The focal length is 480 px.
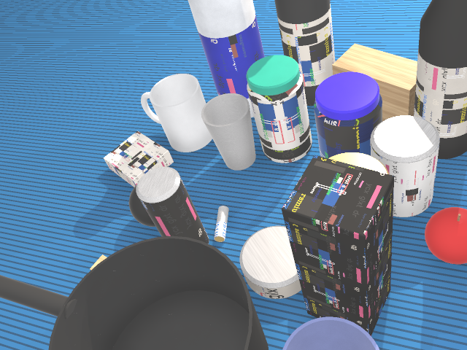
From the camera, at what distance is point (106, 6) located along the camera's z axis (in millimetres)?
1172

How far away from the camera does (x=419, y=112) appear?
0.617 m

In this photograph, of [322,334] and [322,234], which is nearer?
[322,234]

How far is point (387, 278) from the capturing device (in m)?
0.502

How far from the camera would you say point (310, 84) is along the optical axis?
0.740 m

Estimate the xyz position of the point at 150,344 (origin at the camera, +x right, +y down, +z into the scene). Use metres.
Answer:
(-0.096, 0.197, 0.561)

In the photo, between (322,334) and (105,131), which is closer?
(322,334)

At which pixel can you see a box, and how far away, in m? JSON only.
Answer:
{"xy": [342, 240], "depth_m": 0.387}

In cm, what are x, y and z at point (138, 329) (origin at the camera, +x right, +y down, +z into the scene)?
(-11.4, 18.5, 57.7)

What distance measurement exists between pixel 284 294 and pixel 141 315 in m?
0.177

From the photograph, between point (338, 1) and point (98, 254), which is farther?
point (338, 1)

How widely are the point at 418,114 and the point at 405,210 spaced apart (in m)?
0.130

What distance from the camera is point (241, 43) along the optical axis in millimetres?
687

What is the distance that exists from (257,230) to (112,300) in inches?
8.00

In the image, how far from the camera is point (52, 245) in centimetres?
70.2

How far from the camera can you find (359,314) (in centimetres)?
47.5

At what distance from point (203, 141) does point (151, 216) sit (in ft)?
0.747

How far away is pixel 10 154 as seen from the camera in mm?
867
